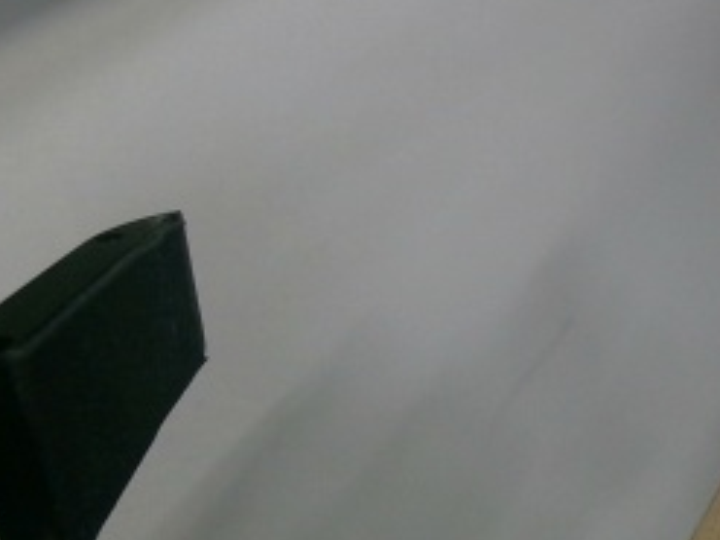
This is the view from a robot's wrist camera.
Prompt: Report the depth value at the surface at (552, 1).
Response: 199 millimeters from the camera.

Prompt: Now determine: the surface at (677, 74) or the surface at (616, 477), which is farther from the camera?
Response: I think the surface at (677, 74).

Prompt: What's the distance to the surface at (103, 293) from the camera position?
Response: Depth: 80 millimeters.

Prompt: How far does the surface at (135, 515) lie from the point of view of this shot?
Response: The depth is 125 millimeters.

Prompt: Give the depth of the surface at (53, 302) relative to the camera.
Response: Roughly 77 millimeters from the viewpoint.

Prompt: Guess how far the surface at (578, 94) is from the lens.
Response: 179 millimeters.

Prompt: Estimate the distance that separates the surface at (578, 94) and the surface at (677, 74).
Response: Estimated: 35 millimeters.

